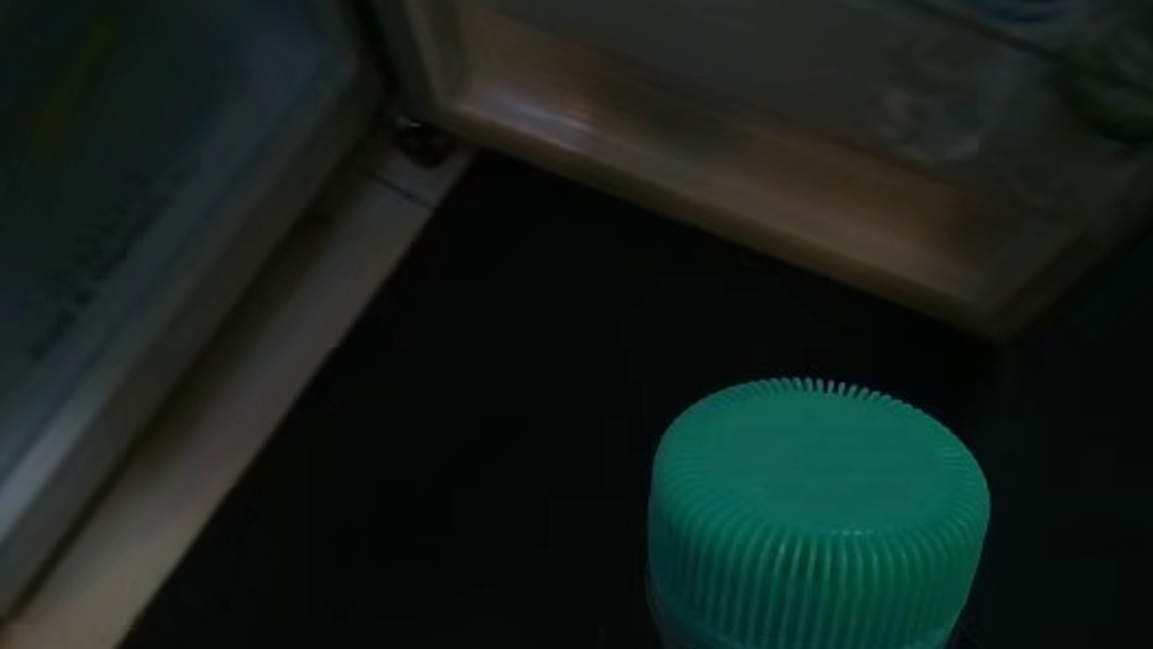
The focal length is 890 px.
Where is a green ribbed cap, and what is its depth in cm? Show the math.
Pixel: (822, 512)
Edges: (649, 544), (981, 544)
Size in the image = 981 - 649 = 332 px
Actual size ~ 2.7 cm
Distance = focal length * actual size / size in the image = 890 * 2.7 / 332 = 7.2 cm
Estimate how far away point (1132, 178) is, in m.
0.387
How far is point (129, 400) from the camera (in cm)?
64.2
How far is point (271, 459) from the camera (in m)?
0.695
